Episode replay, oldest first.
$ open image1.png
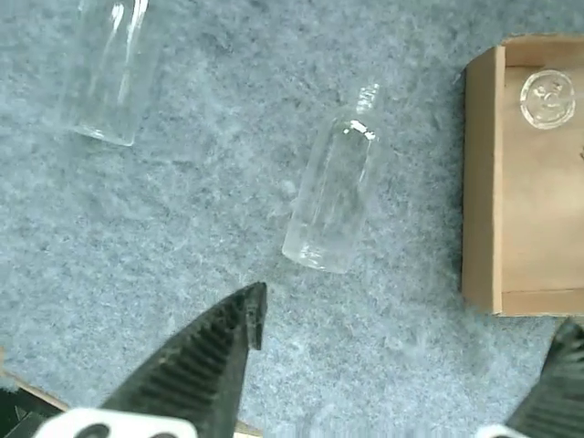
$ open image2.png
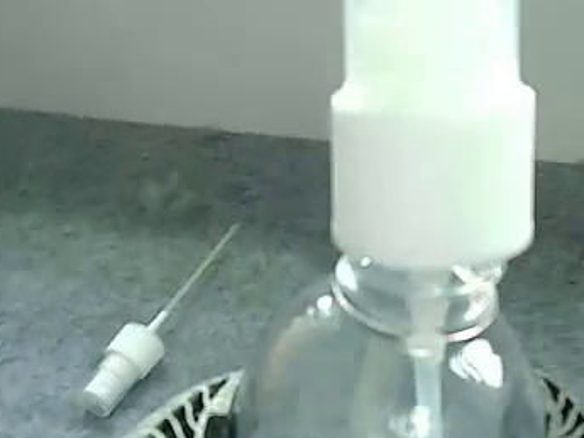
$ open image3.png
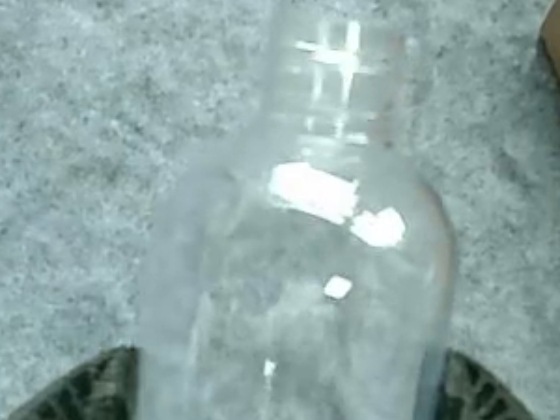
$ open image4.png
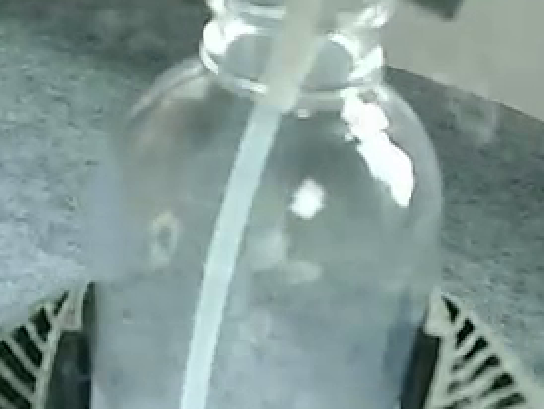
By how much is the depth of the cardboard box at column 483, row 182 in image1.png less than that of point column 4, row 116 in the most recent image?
137 mm.

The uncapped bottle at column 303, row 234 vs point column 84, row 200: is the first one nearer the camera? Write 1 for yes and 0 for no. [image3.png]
1

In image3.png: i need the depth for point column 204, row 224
About 122 mm.

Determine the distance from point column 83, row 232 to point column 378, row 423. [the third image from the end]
About 396 mm.

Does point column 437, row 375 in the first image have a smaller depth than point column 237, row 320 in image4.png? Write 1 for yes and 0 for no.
0

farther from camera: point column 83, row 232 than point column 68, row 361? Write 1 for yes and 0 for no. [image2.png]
1

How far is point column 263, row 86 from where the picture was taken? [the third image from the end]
About 499 mm.

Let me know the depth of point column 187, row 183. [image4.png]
About 93 mm.

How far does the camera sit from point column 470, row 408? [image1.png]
About 281 mm.

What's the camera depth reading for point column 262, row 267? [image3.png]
About 120 mm.

